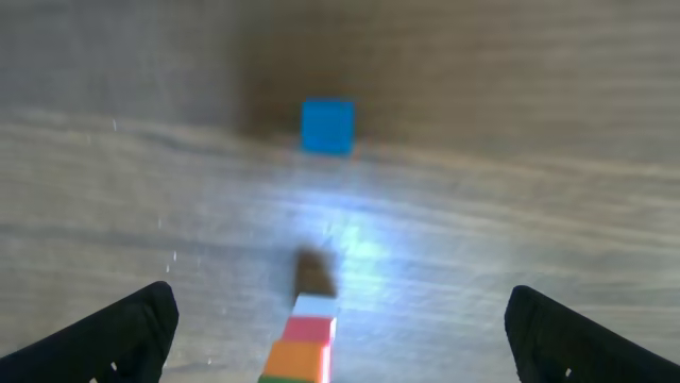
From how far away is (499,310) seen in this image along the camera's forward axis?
23.0 centimetres

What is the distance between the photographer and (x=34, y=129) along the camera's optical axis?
220 mm

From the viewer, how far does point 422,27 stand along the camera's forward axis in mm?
198

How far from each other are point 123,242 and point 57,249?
0.047 metres

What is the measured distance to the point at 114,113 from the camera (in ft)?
0.707

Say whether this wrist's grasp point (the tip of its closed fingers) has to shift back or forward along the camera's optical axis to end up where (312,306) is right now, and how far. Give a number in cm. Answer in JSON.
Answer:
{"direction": "forward", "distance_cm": 12.2}

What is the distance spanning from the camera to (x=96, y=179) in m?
0.224

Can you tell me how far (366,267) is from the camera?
0.228 m

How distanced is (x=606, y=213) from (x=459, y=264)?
95mm

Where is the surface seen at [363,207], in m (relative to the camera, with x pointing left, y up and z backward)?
(-0.016, -0.008, -0.220)

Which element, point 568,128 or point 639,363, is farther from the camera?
point 568,128

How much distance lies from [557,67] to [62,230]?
328 mm

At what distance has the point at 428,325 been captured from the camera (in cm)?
23.4

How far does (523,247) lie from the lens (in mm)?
220

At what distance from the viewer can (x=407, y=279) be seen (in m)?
0.228

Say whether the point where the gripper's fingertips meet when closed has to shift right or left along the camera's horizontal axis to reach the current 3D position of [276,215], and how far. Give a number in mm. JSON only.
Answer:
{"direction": "left", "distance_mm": 40}

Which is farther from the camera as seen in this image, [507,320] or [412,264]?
[412,264]

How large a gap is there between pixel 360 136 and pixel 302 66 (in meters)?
0.054

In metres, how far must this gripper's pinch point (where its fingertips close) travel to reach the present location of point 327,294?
0.138

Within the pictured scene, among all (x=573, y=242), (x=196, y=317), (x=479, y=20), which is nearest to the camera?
(x=479, y=20)

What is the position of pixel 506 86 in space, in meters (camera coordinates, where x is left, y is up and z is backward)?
(-0.098, 0.063, -0.203)

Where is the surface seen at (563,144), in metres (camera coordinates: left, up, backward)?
(-0.135, 0.031, -0.208)

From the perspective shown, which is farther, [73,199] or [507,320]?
[73,199]

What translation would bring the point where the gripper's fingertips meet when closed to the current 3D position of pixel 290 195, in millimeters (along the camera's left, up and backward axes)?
(31, 30, -121)

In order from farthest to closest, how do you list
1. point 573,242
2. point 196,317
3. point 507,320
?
point 196,317
point 573,242
point 507,320

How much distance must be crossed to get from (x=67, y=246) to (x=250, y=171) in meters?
0.138

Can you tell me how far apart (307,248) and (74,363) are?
0.165 m
